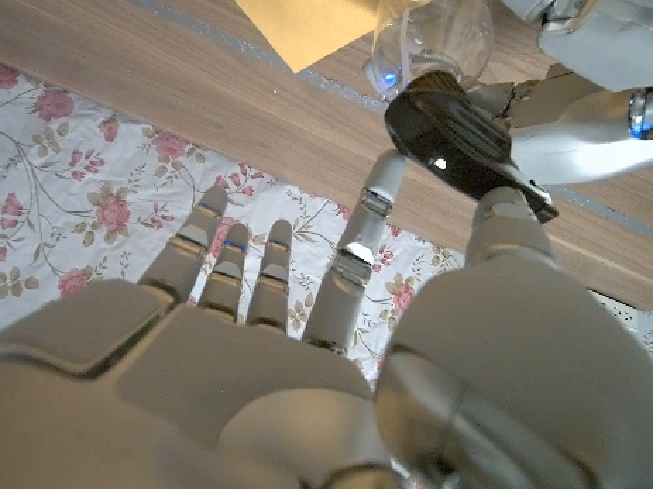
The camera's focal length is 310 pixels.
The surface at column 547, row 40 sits 17.6 centimeters from the camera.
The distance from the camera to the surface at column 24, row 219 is 48.2 centimeters.
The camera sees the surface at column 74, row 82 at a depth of 50.1 centimeters.
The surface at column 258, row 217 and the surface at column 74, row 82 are 37.4 centimeters apart.
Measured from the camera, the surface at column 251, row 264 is 58.6 centimeters away.
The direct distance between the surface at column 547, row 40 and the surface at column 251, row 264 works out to 50.1 centimeters.
